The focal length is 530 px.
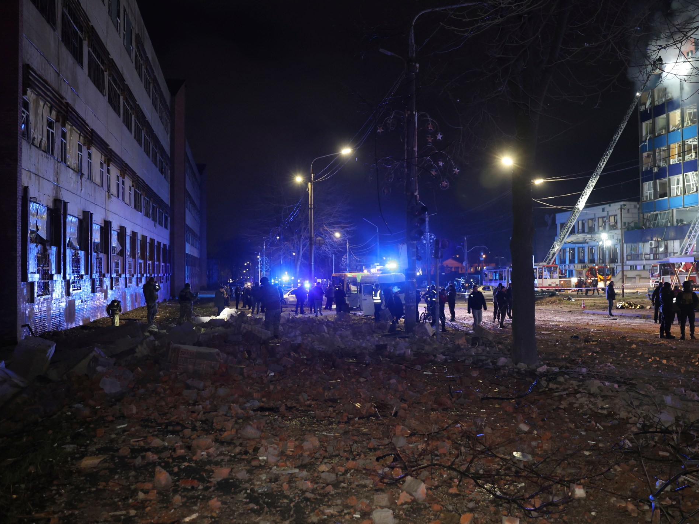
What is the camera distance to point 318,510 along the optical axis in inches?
172

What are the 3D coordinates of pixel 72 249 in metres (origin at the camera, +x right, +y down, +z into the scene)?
(-9.71, -0.42, 19.31)

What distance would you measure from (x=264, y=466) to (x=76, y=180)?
59.3 feet

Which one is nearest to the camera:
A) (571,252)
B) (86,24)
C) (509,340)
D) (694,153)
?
(509,340)

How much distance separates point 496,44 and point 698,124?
5867 cm

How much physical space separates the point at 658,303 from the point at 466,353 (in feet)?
31.2

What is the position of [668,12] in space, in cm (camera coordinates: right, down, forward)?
(404, -317, 647)

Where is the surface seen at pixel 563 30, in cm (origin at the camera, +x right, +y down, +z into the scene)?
(364, -392, 876)

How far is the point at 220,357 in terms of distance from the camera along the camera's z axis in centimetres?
947

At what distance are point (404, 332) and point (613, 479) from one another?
1091 cm

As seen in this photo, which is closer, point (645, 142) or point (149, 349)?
point (149, 349)

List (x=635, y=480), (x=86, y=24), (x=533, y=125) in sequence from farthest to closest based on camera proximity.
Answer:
(x=86, y=24)
(x=533, y=125)
(x=635, y=480)

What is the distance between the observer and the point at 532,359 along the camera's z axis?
9.79 metres

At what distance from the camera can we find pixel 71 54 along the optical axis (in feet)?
63.0

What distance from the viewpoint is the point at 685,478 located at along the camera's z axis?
15.2 feet

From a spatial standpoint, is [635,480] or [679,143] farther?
[679,143]

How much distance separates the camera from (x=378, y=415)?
22.4 feet

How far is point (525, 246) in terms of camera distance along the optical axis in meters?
9.74

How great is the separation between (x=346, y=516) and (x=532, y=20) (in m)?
8.38

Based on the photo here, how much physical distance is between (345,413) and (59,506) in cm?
343

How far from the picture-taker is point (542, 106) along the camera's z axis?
9.41m

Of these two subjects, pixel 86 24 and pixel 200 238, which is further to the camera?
pixel 200 238

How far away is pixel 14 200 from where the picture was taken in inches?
543
